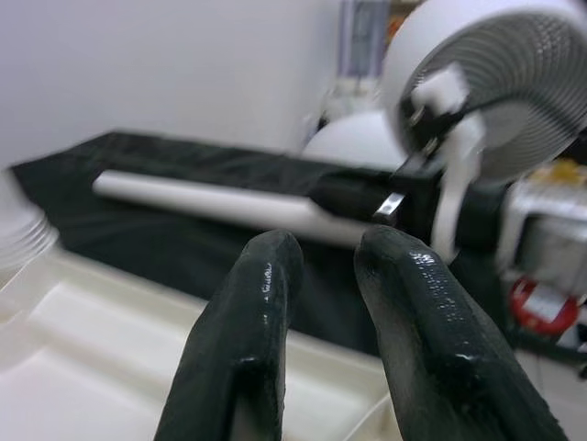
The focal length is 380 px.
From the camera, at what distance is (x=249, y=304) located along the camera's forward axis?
64mm

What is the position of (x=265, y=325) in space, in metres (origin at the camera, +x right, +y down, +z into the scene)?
(-0.005, 0.017, 0.061)

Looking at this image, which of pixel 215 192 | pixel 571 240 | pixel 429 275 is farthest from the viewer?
pixel 215 192

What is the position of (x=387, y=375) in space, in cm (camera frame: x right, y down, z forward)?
(2.0, 3.4, 8.1)

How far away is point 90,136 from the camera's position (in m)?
0.523

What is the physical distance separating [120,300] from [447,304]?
0.265 meters

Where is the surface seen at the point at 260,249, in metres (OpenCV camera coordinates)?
(-0.008, 0.006, 0.080)

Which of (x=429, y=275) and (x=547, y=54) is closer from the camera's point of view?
(x=429, y=275)

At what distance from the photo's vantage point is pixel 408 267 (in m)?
0.071

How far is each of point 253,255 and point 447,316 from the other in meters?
0.038

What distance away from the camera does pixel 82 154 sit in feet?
1.766

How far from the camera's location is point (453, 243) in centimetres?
25.5

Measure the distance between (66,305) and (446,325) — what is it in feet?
0.955

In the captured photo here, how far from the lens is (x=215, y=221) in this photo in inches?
15.35

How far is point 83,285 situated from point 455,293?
0.292 meters

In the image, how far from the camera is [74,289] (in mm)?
284

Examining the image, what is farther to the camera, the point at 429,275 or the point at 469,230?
the point at 469,230

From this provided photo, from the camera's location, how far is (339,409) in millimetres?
209

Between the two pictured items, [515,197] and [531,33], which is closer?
[515,197]

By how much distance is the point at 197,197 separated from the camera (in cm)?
38.8

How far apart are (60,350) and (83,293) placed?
4.6cm

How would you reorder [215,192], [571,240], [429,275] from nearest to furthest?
[429,275] < [571,240] < [215,192]

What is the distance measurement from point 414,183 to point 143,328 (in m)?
0.209
